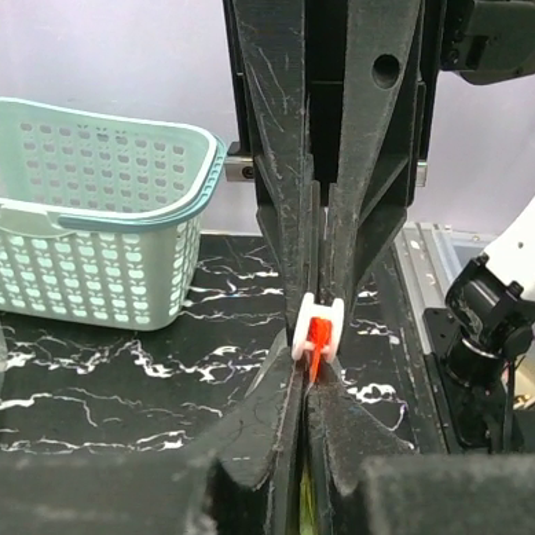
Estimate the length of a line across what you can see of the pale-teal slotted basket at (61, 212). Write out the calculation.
True span ~ 23.3 cm
Opposite edges: (29, 314), (60, 107)
Apparent span = sqrt((60 - 29)**2 + (314 - 107)**2) = 209 px
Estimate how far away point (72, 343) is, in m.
0.570
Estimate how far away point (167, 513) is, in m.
0.032
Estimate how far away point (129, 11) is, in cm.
60.8
